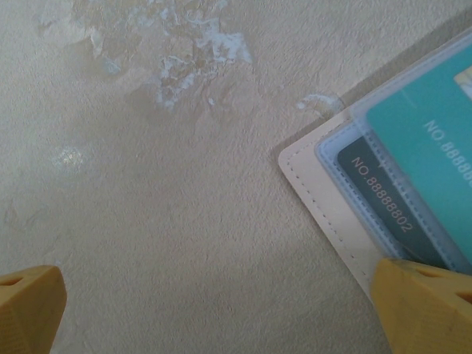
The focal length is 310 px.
Question: From the camera's view, to sweep the dark VIP credit card @ (357,159) away from the gripper, do you sweep to the right?
Answer: yes

Question: Sideways bump of the teal chip card @ (421,123) with the gripper: trailing edge is right or left, camera view?
Answer: left

Question: To group a napkin with the teal chip card @ (421,123), which side of the photo, left or right, should it be placed on?
Answer: right

